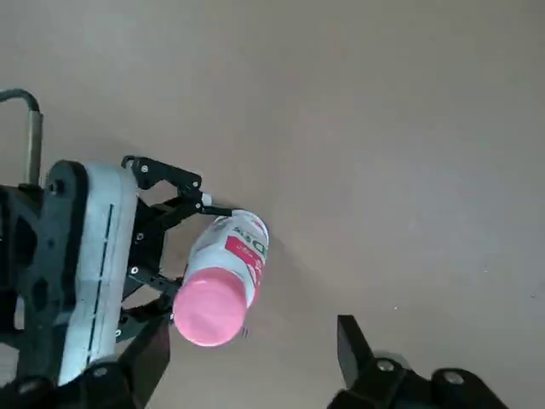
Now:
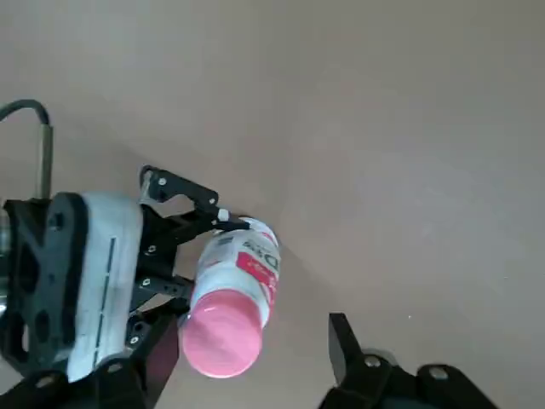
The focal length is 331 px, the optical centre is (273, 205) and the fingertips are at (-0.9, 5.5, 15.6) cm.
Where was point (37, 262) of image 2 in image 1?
[35, 233]
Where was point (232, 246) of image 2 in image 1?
[222, 232]
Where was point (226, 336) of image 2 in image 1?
[213, 307]
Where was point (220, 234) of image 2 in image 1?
[212, 226]
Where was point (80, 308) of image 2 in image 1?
[80, 272]
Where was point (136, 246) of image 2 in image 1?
[132, 217]
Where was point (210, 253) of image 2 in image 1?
[201, 241]
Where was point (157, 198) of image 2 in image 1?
[141, 185]
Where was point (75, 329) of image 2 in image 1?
[75, 291]
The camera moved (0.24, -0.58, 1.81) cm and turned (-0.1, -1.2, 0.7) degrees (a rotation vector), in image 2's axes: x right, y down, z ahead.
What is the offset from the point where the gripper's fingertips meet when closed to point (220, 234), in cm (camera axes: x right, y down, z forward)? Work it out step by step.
Match in image 1: (212, 226)
Lens distortion: small
Corrected for the turn = (212, 226) rotated by (0.1, 1.2, -0.7) degrees = (219, 226)
Parallax in y = 226 - 234 = -8 px, too small to triangulate
Depth ≈ 25.8 cm
Right of the camera = (x - centre x) * depth / focal length = (220 - 273) * 25.8 / 331 = -4.1 cm
Down from the camera = (y - centre y) * depth / focal length = (234 - 205) * 25.8 / 331 = 2.3 cm
From the fingertips = (right, down, depth) - fingertips = (-4.1, 2.3, 25.8) - (-0.9, 5.5, 15.6) = (-3.2, -3.2, 10.2) cm
Would closing now pinch that exact spot? no
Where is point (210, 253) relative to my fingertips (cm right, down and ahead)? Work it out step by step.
Match in image 1: (201, 241)
Lens distortion: small
Corrected for the turn = (201, 241) rotated by (0.1, 1.2, -0.7) degrees = (209, 241)
Parallax in y = 241 - 253 = -12 px
Pixels from centre = 241 - 205 = 36 px
Depth = (focal length * move down - pixels from centre * move ahead) / parallax = (331 * (-0.58) - 36 * 1.81) / (-12) = (-191.98 - 65.16) / (-12) = -257.14 / (-12) = 21.4 cm
Right of the camera = (x - centre x) * depth / focal length = (210 - 273) * 21.4 / 331 = -4.1 cm
Down from the camera = (y - centre y) * depth / focal length = (253 - 205) * 21.4 / 331 = 3.1 cm
From the fingertips = (right, down, depth) - fingertips = (-4.1, 3.1, 21.4) - (-0.9, 5.5, 15.6) = (-3.2, -2.4, 5.8) cm
Would closing now pinch that exact spot? no
